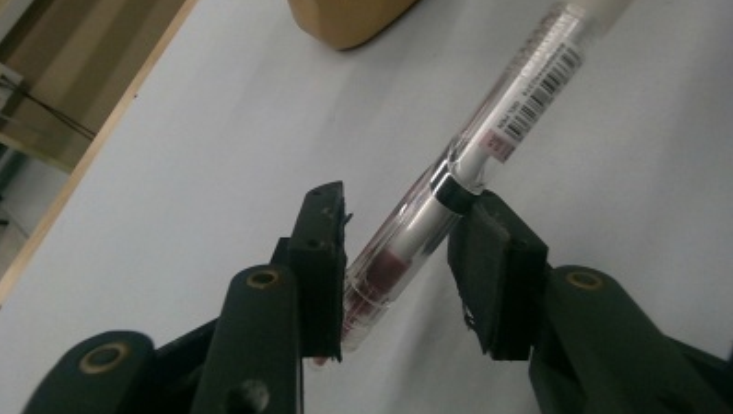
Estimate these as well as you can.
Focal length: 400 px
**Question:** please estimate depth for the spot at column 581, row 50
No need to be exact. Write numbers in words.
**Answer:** Eighty-one millimetres.

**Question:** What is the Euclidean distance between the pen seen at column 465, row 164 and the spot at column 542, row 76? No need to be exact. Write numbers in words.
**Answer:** Twenty-seven millimetres.

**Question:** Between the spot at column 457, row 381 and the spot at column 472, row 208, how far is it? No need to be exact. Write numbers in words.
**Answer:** Fifty-seven millimetres.

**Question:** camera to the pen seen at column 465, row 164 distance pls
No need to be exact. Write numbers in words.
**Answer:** Seventy-eight millimetres.

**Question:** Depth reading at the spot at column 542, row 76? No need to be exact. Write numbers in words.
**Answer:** Eighty-four millimetres.

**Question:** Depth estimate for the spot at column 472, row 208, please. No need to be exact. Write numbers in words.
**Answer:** Eighty-five millimetres.

